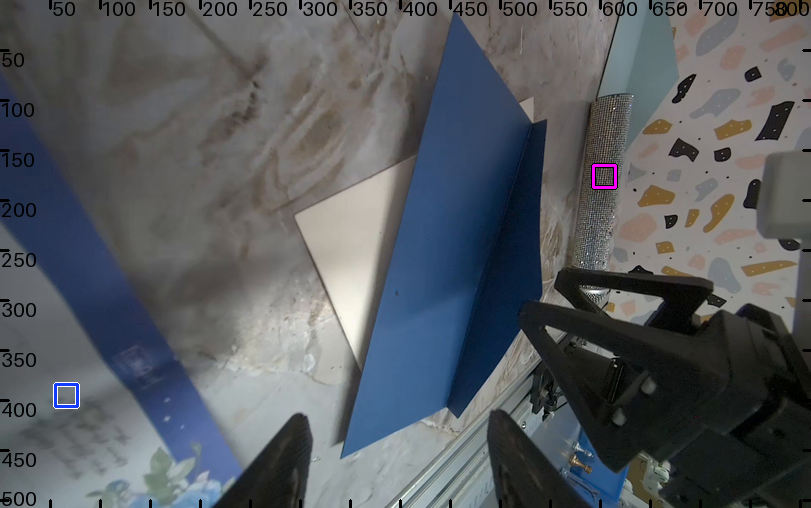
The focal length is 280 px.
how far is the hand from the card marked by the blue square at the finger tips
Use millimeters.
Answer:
Approx. 99 millimeters.
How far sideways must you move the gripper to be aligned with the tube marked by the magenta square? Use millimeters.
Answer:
Right 235 millimeters.
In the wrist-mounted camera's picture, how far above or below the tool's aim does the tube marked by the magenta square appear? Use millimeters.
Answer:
Up 25 millimeters.
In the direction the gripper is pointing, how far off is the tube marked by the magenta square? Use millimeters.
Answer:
Approx. 274 millimeters.
